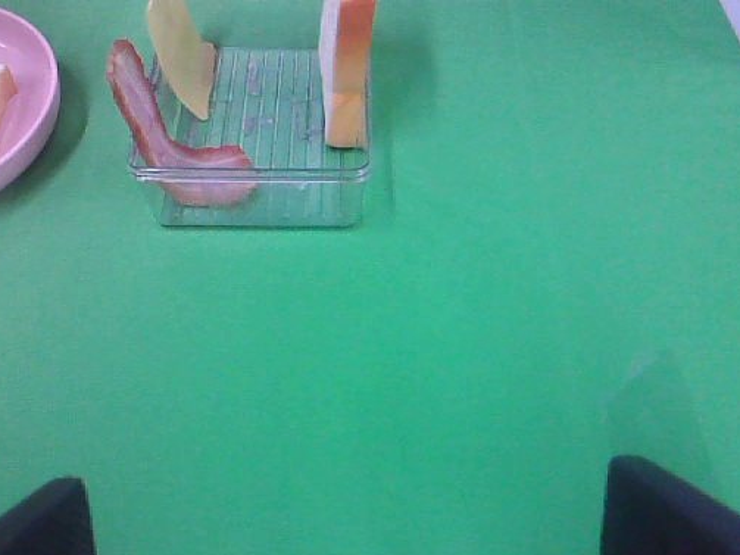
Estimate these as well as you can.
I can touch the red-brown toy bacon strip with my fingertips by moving 0.10 m left, 0.05 m up and 0.32 m forward.
